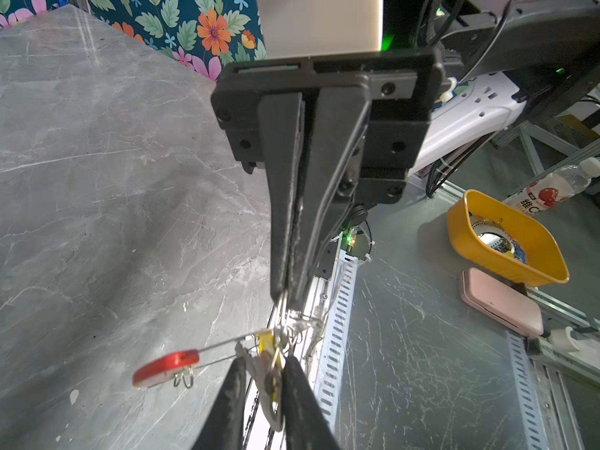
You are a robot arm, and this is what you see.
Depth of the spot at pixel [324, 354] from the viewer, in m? Close to 0.394 m.
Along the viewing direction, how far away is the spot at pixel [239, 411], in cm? Roughly 6.6 cm from the viewpoint.
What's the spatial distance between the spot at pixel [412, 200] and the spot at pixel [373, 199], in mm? Looks like 564 mm.
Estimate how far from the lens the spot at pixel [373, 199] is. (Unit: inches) Somewhere near 5.9 in.
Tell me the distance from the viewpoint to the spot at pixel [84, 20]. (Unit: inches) About 21.2 in from the camera.
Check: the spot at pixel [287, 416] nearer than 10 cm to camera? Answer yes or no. Yes
